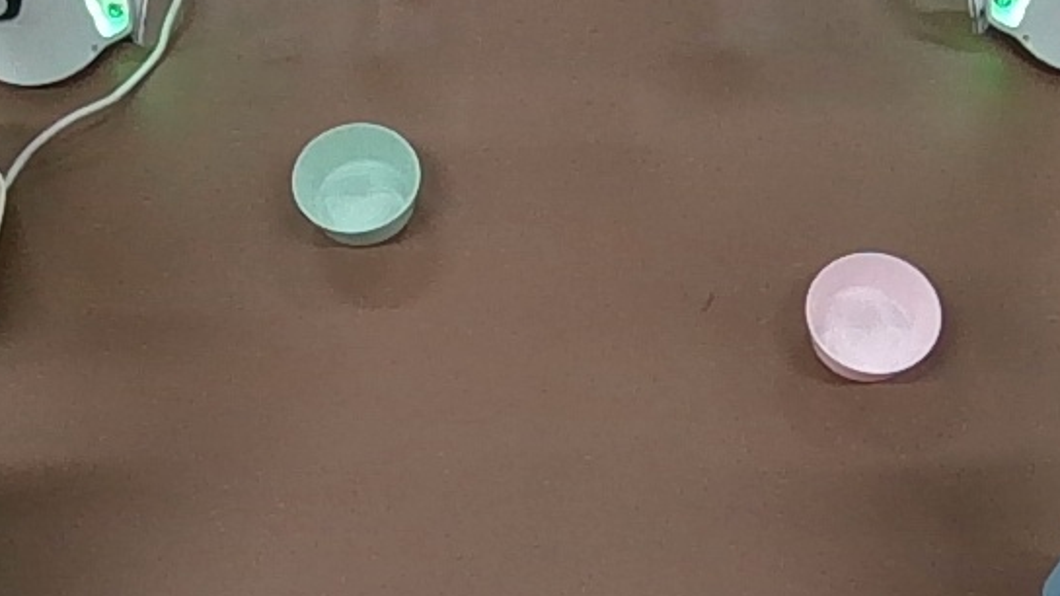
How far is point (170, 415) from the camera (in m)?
1.174
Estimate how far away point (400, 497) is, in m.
1.140
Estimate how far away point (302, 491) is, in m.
1.145
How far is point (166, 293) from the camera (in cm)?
121.8
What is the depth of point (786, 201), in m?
1.237
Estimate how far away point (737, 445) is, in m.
1.146
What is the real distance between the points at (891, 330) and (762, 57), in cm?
32.5
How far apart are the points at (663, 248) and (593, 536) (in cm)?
29.6
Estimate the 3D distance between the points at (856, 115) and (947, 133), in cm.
9.0
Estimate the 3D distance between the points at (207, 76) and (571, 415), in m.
0.528
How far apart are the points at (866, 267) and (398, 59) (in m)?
0.509
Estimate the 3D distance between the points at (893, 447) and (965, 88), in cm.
39.8
